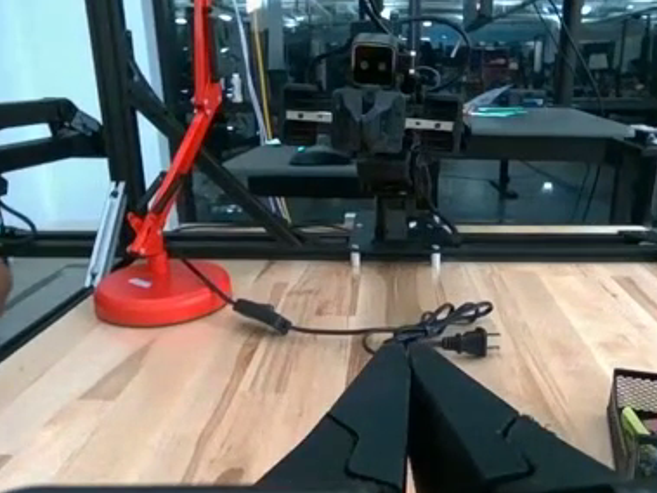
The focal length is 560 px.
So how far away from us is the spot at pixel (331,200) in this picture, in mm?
1019 mm
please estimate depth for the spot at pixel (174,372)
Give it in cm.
48.8 cm
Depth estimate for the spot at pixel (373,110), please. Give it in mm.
546 mm
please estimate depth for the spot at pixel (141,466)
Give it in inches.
14.6 in
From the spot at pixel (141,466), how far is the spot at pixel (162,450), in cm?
1.9 cm
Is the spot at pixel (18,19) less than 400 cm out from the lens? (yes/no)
yes
